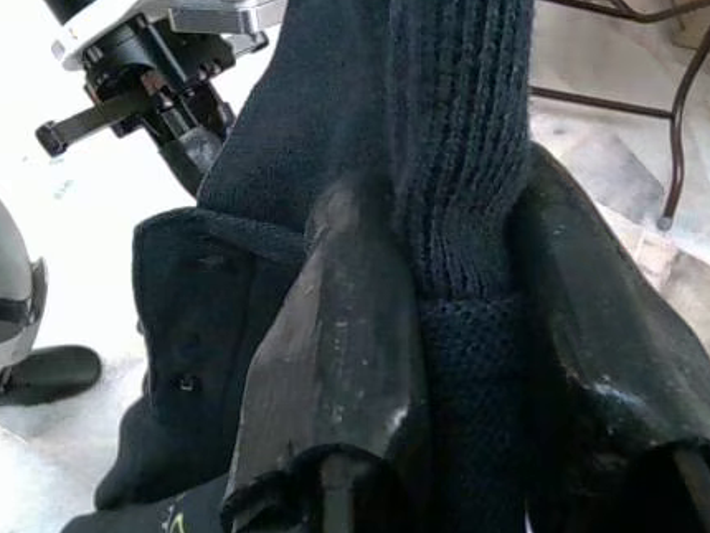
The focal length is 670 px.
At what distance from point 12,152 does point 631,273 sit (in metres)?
0.961

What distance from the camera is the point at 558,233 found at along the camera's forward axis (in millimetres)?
67

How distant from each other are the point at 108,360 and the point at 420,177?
836 mm

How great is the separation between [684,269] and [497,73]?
48.04 inches

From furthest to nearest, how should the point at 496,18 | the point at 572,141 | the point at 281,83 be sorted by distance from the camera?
the point at 572,141
the point at 281,83
the point at 496,18

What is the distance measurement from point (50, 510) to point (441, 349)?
824mm

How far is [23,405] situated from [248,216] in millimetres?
756

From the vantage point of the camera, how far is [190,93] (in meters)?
0.280

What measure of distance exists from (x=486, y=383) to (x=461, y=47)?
0.033 meters

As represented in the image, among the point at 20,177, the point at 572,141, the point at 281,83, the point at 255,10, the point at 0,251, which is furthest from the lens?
the point at 572,141

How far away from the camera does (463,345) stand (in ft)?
0.215

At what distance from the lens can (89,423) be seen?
805mm

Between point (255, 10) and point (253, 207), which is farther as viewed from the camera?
point (255, 10)

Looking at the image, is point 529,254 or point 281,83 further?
point 281,83

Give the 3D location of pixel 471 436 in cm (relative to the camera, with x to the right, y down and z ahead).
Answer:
(1.2, 1.7, 6.7)

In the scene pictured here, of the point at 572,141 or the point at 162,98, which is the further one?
the point at 572,141

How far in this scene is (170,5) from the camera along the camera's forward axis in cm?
24.0

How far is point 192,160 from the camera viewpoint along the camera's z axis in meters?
0.298

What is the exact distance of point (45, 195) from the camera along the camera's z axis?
878 mm

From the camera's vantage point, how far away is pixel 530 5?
6.0 cm

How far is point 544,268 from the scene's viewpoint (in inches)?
2.55

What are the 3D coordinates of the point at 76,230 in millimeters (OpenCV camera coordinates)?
(-362, -48, 875)

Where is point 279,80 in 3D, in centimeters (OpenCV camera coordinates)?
(-1.5, -3.6, 12.9)
